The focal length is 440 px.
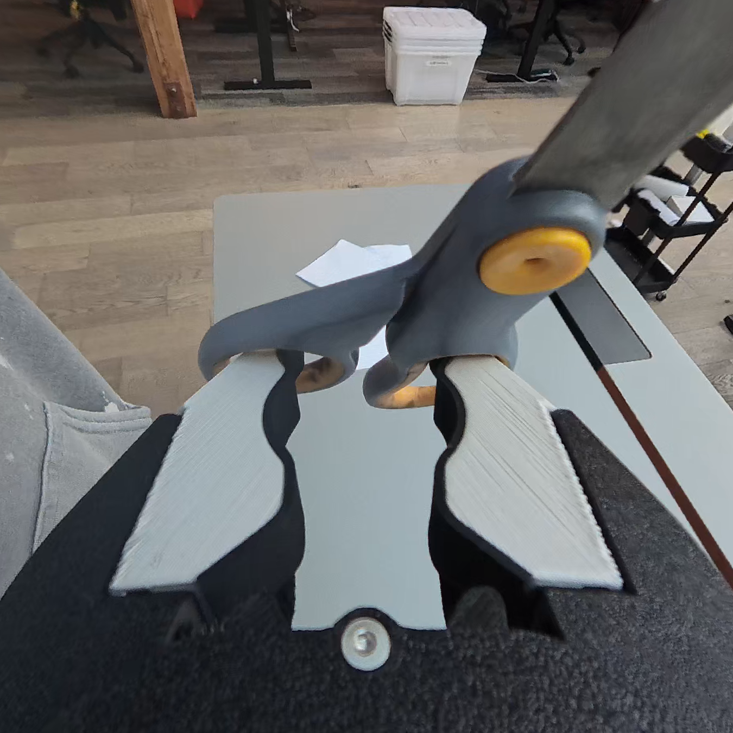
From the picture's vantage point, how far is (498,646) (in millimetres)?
52

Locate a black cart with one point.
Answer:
(706, 190)

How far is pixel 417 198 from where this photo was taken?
0.932 meters

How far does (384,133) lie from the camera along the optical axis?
103.11 inches

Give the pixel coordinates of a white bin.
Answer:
[430, 55]

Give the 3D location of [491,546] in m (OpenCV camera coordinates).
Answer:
(0.019, 0.027, 0.067)

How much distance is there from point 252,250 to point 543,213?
2.595ft

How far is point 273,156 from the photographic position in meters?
2.380

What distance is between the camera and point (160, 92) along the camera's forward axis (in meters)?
2.417

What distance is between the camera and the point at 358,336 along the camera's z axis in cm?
10.9

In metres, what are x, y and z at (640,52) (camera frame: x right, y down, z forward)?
(0.037, -0.042, 0.057)

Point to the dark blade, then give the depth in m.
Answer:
(667, 67), 0.057 m

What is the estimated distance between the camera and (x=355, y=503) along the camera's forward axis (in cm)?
54.0

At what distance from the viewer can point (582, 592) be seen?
6.2 cm

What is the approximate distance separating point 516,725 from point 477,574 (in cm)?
2.5

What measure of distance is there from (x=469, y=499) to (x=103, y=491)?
6.3cm
